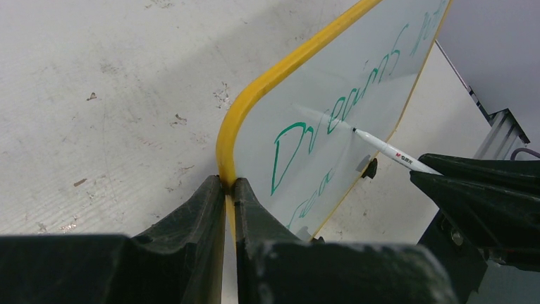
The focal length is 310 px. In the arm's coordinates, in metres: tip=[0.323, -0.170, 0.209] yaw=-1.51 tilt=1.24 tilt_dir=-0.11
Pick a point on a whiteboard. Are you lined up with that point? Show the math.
Whiteboard: at (337, 87)
Going straight down, the gripper lands at: (155, 216)
Error right in the image ~ 0.069 m
Error up in the image ~ 0.064 m
Image right, in the arm's axes = (cos(yaw), sin(yaw)) = (cos(-1.51), sin(-1.51)) = (0.061, -0.998)
Image up, in the arm's axes = (-sin(yaw), cos(yaw)) = (0.998, 0.061)
Move = error right * image right + error up * image up = 0.069 * (0.061, -0.998) + 0.064 * (0.998, 0.061) = (0.068, -0.065) m
Goal = tip + move = (0.323, -0.170) + (0.068, -0.065) = (0.391, -0.235) m
Distance to move = sqrt(0.068**2 + (-0.065)**2) = 0.094 m
Lined up (within 0.02 m)? 0.094 >= 0.02, so no
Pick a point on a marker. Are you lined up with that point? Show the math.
Marker: at (387, 149)
Going straight down, the gripper lands at: (155, 216)
Error right in the image ~ 0.164 m
Error up in the image ~ 0.051 m
Image right, in the arm's axes = (cos(yaw), sin(yaw)) = (cos(-1.51), sin(-1.51)) = (0.061, -0.998)
Image up, in the arm's axes = (-sin(yaw), cos(yaw)) = (0.998, 0.061)
Move = error right * image right + error up * image up = 0.164 * (0.061, -0.998) + 0.051 * (0.998, 0.061) = (0.061, -0.161) m
Goal = tip + move = (0.323, -0.170) + (0.061, -0.161) = (0.384, -0.331) m
Distance to move = sqrt(0.061**2 + (-0.161)**2) = 0.172 m
Lined up (within 0.02 m)? 0.172 >= 0.02, so no
